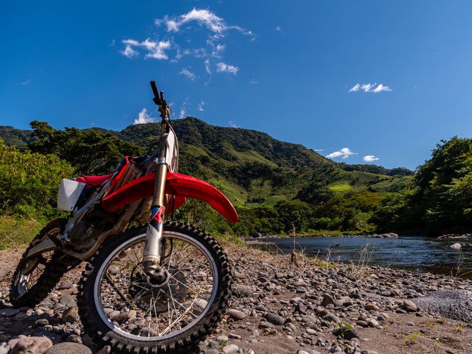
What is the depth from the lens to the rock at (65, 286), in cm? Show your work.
Opposite edges: (56, 288), (72, 286)
Physical size across the line of sight ≈ 23.8 cm
Size in pixels = √((72 - 56)² + (288 - 286)²) = 16 px
Focal length ≈ 290 px
Distance = focal length × physical size / size in pixels = 290 × 23.8 / 16 = 431.4 cm
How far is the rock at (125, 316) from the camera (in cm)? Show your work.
Opposite edges: (111, 319), (136, 311)
Physical size across the line of sight ≈ 25.6 cm
Size in pixels = √((136 - 111)² + (319 - 311)²) = 26 px
Distance = focal length × physical size / size in pixels = 290 × 25.6 / 26 = 285.5 cm
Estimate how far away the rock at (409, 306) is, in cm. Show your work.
Opposite edges: (402, 306), (416, 306)
Physical size across the line of sight ≈ 22.7 cm
Size in pixels = 416 - 402 = 14 px
Distance = focal length × physical size / size in pixels = 290 × 22.7 / 14 = 470.2 cm
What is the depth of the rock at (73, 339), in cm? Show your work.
Opposite edges: (66, 339), (82, 341)
Physical size across the line of sight ≈ 13.2 cm
Size in pixels = √((82 - 66)² + (341 - 339)²) = 16 px
Distance = focal length × physical size / size in pixels = 290 × 13.2 / 16 = 239.2 cm
